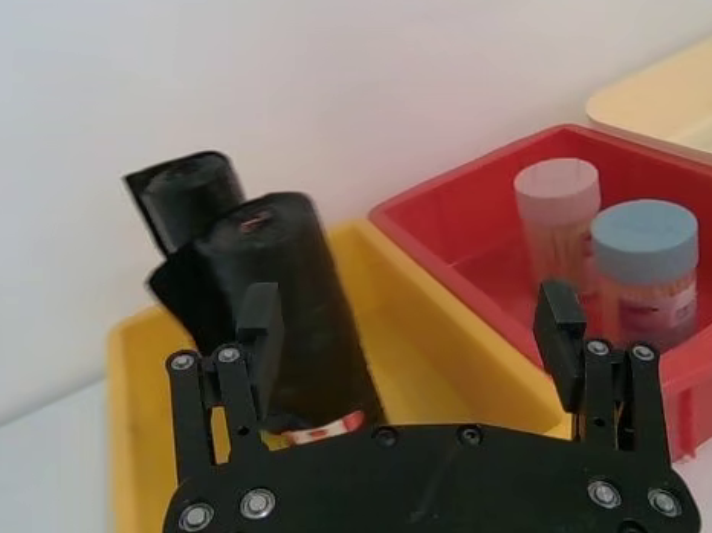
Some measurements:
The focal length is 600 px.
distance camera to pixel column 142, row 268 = 424mm
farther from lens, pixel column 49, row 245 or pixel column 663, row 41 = Pixel column 663, row 41
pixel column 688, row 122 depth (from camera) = 543mm
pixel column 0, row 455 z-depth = 402mm
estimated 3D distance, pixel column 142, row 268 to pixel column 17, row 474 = 146mm
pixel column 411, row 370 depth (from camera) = 379mm
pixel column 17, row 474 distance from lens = 388mm
